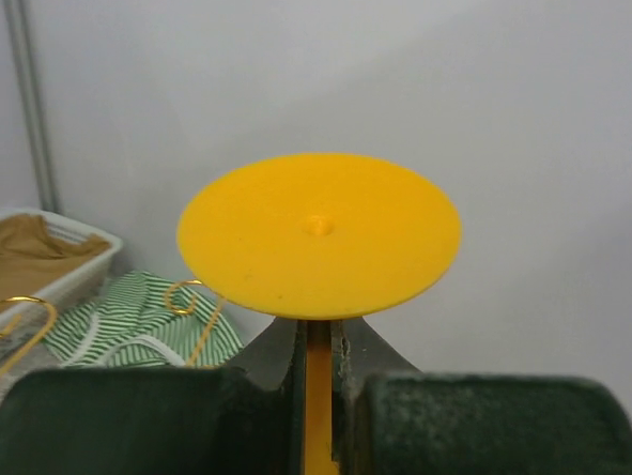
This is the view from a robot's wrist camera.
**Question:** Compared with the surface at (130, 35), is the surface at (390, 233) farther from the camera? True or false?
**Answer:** false

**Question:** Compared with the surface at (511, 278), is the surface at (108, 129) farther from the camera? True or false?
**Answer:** true

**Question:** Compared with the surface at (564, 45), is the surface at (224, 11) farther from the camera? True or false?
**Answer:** true

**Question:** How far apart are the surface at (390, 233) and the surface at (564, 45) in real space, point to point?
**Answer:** 0.415 meters

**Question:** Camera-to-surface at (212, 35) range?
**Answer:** 0.575 meters

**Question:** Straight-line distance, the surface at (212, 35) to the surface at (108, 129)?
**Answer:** 0.291 meters

